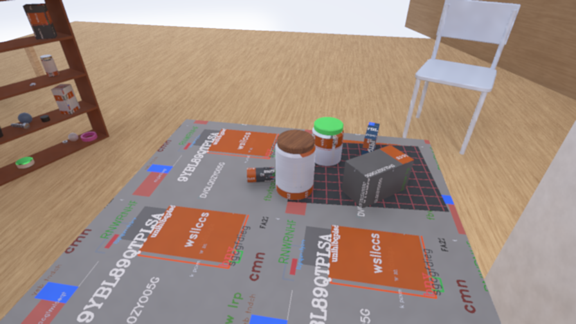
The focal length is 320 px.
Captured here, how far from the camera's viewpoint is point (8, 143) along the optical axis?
217.6cm

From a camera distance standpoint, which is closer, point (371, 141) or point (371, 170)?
point (371, 170)

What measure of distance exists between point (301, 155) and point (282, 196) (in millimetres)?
113

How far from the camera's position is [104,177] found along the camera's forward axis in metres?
1.87

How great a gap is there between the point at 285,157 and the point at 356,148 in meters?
0.30

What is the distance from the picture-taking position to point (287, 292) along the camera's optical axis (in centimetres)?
50.3

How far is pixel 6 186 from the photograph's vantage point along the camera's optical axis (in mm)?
1796

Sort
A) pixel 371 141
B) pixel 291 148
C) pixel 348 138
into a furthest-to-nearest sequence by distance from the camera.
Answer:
1. pixel 348 138
2. pixel 371 141
3. pixel 291 148

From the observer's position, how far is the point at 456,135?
91.89 inches

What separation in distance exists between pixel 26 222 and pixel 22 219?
0.04m

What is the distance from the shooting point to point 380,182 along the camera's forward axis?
647mm

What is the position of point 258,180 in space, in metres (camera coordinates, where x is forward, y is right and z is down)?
(0.717, -0.065, 0.042)

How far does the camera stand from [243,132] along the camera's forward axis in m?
0.92

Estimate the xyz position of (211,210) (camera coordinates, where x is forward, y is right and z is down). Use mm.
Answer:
(653, -154, 98)

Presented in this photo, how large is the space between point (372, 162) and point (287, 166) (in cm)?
17.6

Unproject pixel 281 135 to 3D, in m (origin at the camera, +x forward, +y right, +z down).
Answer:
(0.642, -0.013, -0.052)

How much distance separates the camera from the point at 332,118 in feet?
2.53

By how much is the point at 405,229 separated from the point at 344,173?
0.16 m

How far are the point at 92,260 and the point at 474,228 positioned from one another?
1617 mm

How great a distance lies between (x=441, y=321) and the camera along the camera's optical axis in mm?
468

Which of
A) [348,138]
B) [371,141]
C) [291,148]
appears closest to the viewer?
[291,148]
